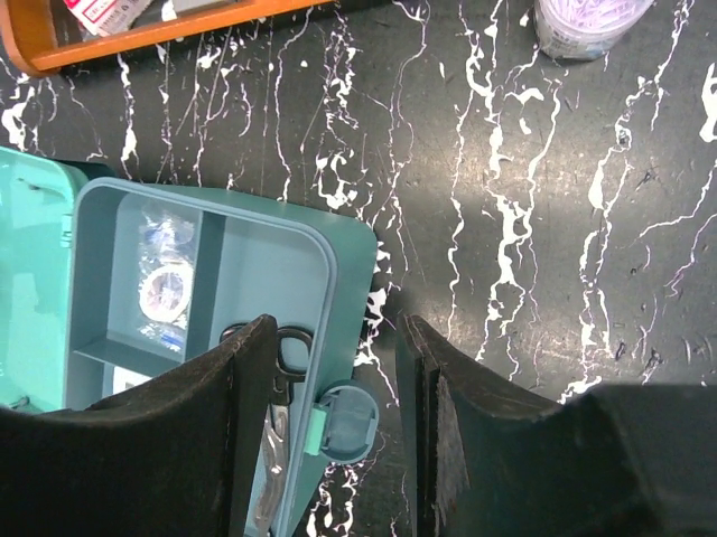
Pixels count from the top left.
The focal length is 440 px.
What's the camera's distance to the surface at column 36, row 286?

Roughly 0.321 m

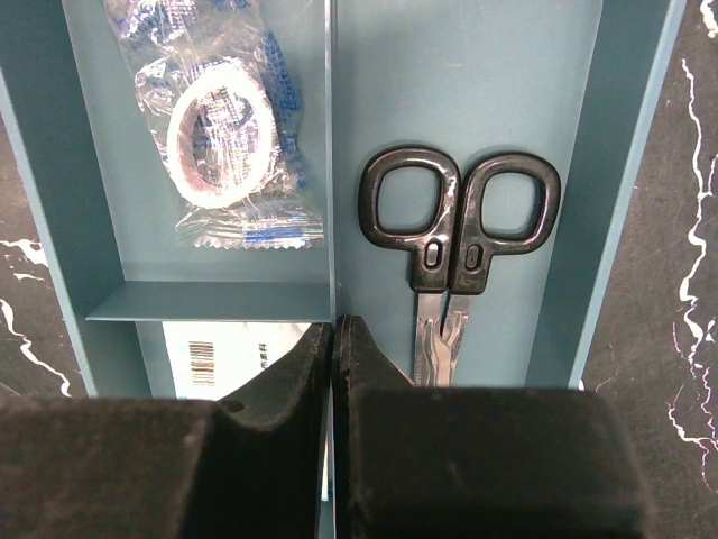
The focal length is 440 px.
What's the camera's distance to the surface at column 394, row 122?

Roughly 0.135 m

